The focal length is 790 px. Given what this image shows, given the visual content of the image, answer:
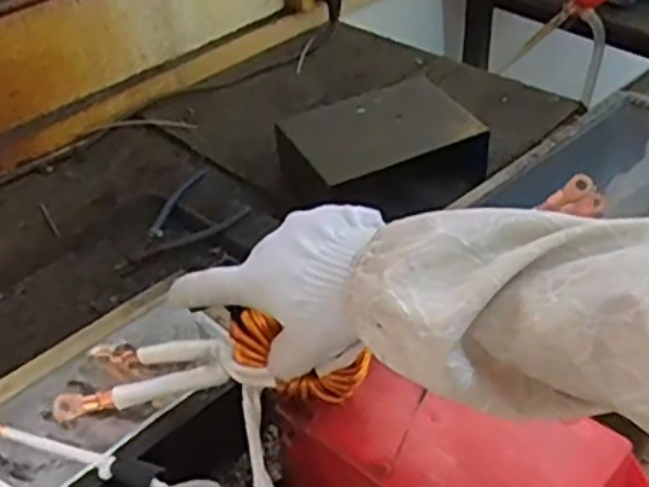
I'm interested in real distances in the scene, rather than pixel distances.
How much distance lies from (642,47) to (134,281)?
0.921m

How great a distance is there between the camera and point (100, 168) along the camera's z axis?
1000mm

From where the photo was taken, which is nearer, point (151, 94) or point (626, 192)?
point (626, 192)

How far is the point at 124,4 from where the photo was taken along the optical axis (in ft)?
3.484

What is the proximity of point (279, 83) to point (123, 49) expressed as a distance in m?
0.224

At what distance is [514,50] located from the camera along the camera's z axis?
1.540m

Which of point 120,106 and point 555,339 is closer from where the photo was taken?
point 555,339

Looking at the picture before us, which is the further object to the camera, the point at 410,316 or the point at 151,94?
the point at 151,94

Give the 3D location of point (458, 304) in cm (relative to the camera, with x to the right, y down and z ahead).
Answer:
(6.1, 2.7, 35.8)

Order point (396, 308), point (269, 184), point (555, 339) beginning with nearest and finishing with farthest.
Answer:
point (555, 339), point (396, 308), point (269, 184)

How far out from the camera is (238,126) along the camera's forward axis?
42.75 inches

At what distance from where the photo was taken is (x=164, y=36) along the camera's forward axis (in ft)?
3.701

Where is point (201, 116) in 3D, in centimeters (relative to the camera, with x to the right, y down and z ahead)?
(-17.0, -17.6, 110.6)

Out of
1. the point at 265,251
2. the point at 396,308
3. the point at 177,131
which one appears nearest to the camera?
the point at 396,308

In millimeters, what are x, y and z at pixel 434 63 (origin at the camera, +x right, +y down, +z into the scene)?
(160, -261, 1145)

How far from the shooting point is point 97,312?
2.581 feet

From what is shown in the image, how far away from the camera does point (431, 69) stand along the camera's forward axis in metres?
1.137

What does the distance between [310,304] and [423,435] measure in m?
0.154

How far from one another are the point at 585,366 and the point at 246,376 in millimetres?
258

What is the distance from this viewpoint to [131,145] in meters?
1.046

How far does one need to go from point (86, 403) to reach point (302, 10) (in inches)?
32.00

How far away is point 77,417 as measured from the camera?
0.594 m

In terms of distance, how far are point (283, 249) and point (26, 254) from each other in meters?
0.506
